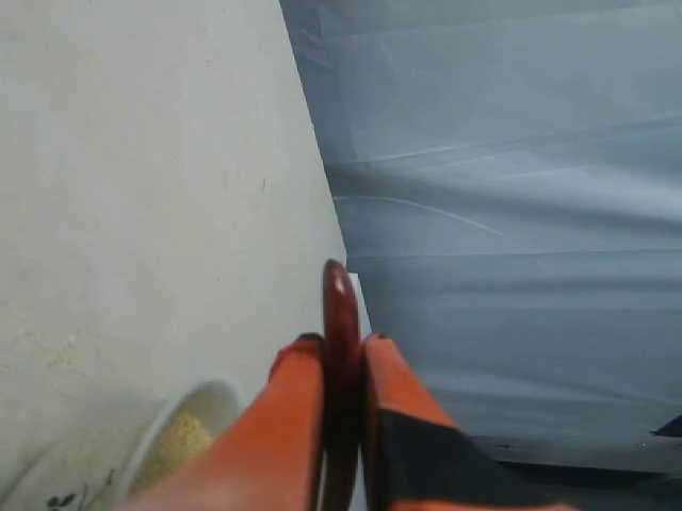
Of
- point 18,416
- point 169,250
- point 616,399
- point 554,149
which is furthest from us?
point 616,399

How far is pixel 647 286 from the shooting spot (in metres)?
1.065

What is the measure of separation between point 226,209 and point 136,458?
0.698ft

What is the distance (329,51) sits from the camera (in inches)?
25.61

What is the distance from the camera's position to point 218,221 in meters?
0.319

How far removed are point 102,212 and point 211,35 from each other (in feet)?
0.517

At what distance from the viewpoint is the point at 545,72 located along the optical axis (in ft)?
2.163

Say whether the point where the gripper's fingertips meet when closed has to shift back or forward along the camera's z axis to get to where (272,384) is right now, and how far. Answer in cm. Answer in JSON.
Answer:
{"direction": "back", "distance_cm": 2.9}

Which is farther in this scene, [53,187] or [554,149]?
[554,149]

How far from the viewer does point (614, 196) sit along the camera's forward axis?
84.5 centimetres

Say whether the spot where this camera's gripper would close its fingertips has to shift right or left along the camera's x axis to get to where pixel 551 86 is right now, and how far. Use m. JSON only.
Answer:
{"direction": "right", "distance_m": 0.269}

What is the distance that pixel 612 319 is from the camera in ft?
3.863

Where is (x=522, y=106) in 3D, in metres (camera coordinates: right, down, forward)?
(0.245, -0.167, 0.705)

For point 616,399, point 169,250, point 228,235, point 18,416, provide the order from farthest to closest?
1. point 616,399
2. point 228,235
3. point 169,250
4. point 18,416

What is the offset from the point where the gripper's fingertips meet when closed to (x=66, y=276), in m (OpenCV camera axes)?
(-0.095, -0.017, 0.062)

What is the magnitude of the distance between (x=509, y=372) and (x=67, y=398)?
1402mm

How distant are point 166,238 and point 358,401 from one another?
171 mm

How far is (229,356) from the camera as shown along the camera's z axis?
332mm

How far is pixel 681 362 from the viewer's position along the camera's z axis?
51.96 inches

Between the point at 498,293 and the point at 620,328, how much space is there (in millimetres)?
332

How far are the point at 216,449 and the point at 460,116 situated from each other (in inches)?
27.64

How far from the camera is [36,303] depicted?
0.549ft

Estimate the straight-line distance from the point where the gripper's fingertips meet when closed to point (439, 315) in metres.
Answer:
1.126

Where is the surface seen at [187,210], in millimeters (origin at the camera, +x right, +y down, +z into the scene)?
(-80, -11, 276)

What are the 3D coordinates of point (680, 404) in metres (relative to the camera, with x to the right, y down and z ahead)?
(0.994, 0.502, 1.542)

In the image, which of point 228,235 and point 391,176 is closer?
point 228,235

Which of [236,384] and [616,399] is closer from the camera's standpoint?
[236,384]
